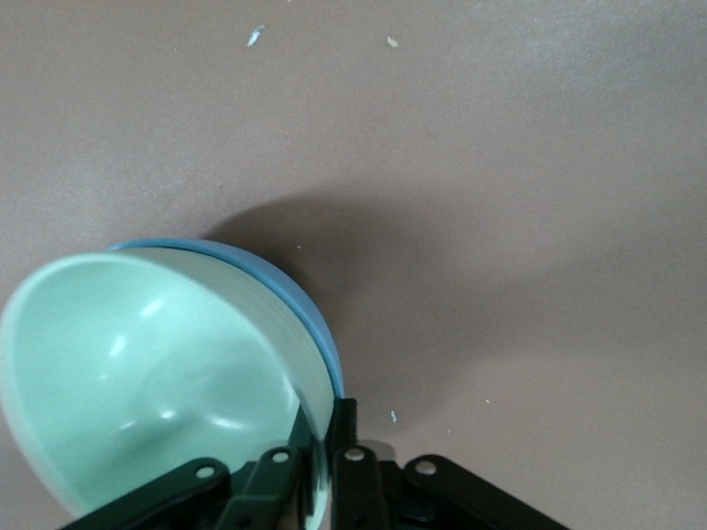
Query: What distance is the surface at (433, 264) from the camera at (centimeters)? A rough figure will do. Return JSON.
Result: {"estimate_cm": 20}
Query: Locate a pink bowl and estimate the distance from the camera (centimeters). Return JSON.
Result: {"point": null, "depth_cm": null}
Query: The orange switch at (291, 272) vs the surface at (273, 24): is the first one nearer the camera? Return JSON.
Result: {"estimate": null}
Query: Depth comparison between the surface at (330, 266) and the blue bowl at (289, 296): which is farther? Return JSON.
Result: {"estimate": "surface at (330, 266)"}
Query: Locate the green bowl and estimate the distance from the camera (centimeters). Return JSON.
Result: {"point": [145, 377], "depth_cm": 18}
